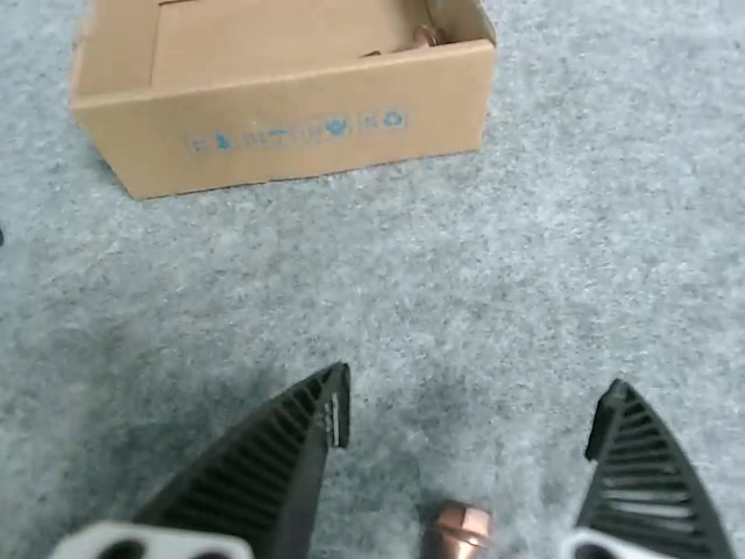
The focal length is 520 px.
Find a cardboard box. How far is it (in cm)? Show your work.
Position in the image: (279, 111)
Edges: (70, 98), (488, 98)
Span in the image = 488 − 70 = 418 px
Real span ≈ 15.3 cm
Distance from the camera = focal length × real span / span in the image = 520 × 15.3 / 418 = 19.0 cm
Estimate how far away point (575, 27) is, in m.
0.277
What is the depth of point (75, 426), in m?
0.172
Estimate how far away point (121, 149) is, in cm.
20.0
